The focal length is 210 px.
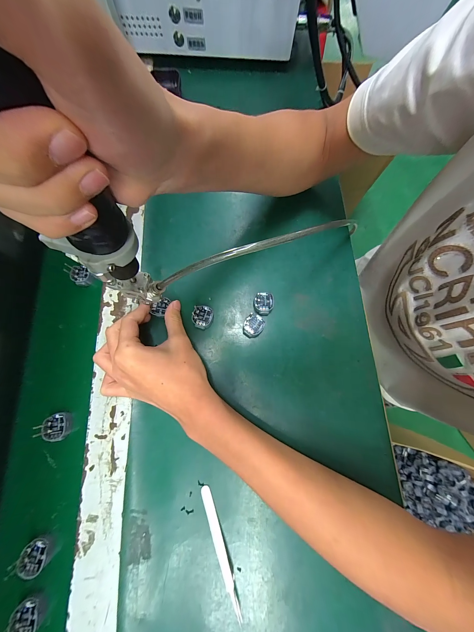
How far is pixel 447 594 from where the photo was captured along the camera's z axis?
15.0 cm

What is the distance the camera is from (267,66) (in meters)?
0.377

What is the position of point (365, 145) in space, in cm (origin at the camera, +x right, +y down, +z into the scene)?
(13.0, -17.3, 21.7)

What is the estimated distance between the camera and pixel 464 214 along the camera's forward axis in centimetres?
19.0

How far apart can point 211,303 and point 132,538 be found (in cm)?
25.5

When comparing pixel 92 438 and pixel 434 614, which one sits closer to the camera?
pixel 434 614

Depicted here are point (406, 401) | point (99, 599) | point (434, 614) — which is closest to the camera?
point (434, 614)

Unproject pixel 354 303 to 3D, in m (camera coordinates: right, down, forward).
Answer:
(0.155, -0.016, 0.283)

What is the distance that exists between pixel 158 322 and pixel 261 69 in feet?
1.576

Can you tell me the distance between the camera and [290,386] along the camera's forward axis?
0.847 ft

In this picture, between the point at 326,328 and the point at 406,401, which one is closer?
the point at 326,328

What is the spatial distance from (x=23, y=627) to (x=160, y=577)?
0.134 metres

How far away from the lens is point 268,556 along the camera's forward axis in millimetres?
215

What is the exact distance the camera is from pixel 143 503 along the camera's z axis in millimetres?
220

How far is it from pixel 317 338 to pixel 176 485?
0.231 metres

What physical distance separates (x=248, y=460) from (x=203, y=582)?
5.73 inches

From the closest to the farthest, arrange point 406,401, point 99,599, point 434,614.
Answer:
point 434,614 < point 99,599 < point 406,401

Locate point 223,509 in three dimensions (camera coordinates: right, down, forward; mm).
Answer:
(-15, 202, 224)

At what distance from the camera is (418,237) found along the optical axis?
0.257 meters

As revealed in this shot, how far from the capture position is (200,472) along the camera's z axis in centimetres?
23.5

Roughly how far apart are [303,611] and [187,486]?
0.157m

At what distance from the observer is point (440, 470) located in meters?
0.639

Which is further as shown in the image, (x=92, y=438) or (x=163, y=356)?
(x=92, y=438)
